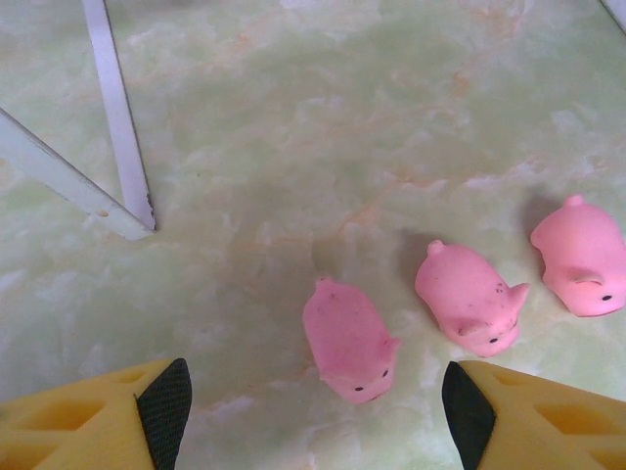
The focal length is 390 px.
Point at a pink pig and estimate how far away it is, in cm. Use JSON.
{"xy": [353, 347], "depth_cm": 14.1}
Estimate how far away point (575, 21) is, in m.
0.215
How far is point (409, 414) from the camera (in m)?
0.156
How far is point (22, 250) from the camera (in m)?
0.181
